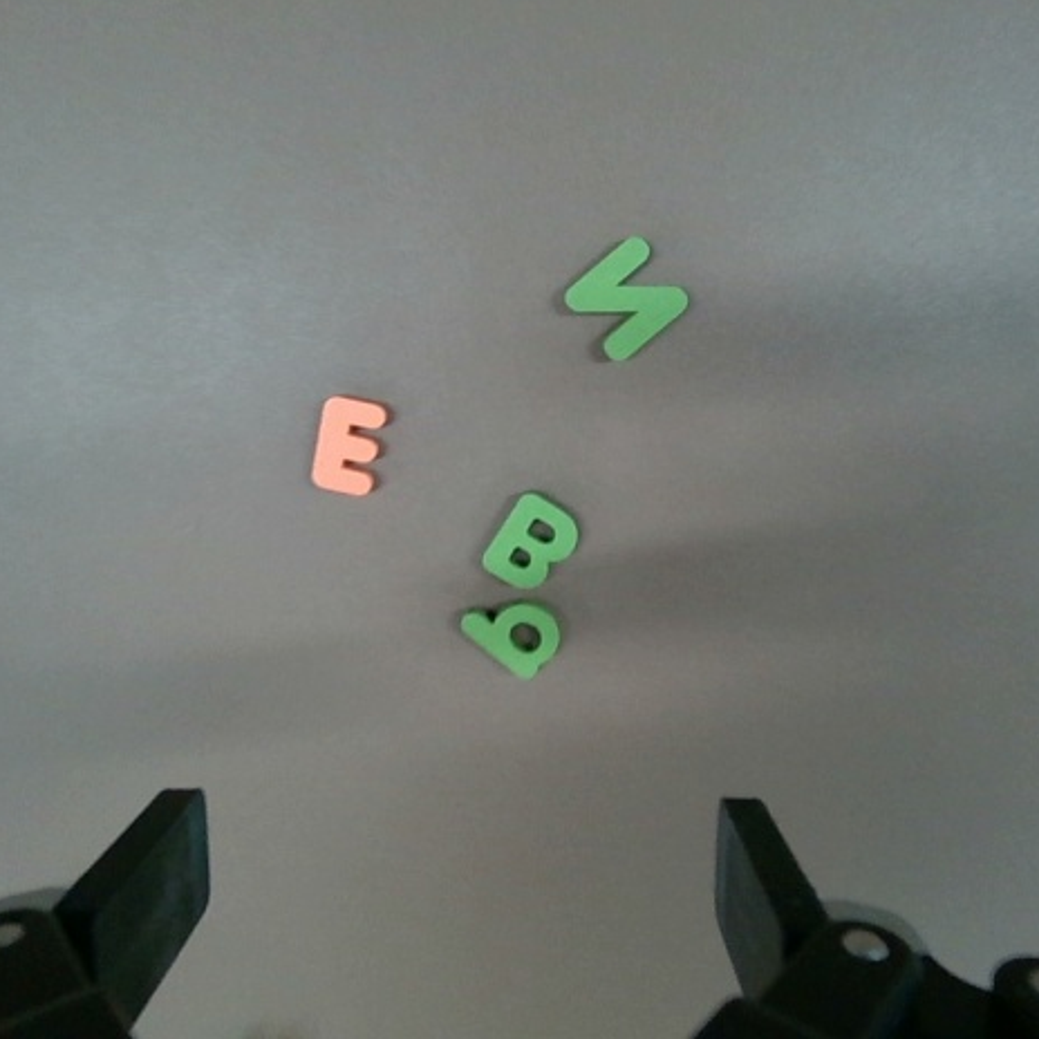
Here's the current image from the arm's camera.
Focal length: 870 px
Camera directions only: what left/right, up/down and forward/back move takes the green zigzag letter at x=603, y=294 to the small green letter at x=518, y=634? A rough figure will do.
Left by 3 cm, then down by 12 cm, then forward by 3 cm.
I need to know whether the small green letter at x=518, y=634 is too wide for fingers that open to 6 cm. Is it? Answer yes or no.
No.
